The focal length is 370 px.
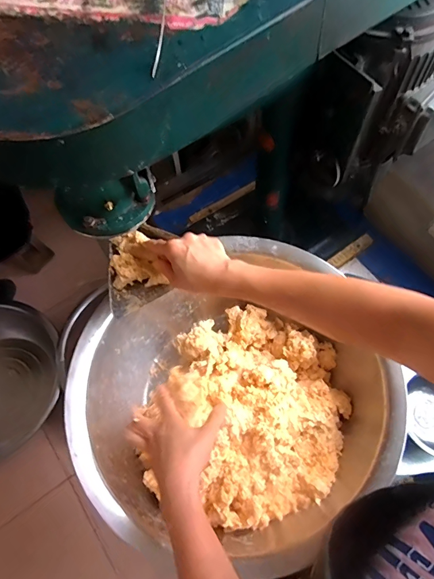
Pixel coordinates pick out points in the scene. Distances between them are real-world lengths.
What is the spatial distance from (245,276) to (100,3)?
31.1 centimetres

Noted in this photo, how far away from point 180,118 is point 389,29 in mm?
398

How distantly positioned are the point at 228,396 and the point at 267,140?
17.83 inches

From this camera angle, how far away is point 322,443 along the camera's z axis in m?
0.556

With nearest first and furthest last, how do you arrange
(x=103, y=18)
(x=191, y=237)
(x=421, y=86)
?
(x=103, y=18), (x=191, y=237), (x=421, y=86)

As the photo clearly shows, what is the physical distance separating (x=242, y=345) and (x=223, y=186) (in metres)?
0.586

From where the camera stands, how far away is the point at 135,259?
0.550 meters

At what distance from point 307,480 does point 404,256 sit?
2.342 ft

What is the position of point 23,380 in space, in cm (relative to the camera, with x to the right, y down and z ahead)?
(-70.3, 33.5, 138.8)

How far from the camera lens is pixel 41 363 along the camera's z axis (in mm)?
1419

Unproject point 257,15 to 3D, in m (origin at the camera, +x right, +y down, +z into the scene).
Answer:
(0.041, -0.267, 0.364)

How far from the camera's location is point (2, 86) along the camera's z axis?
32.9 centimetres

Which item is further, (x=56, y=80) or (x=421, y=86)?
(x=421, y=86)

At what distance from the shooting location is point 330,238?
3.226 feet

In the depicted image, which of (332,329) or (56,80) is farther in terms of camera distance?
(332,329)

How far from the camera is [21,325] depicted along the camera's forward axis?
1.294m

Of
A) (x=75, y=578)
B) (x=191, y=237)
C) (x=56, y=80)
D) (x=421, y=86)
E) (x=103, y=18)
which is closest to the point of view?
(x=56, y=80)

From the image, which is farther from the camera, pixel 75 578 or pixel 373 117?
pixel 75 578

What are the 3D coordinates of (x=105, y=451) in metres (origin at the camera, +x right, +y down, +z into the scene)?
(-0.152, 0.223, 0.516)

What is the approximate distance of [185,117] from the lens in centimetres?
36.7

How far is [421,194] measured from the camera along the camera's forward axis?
2.904 feet

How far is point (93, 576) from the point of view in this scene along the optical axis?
1458mm

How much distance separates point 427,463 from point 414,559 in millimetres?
589
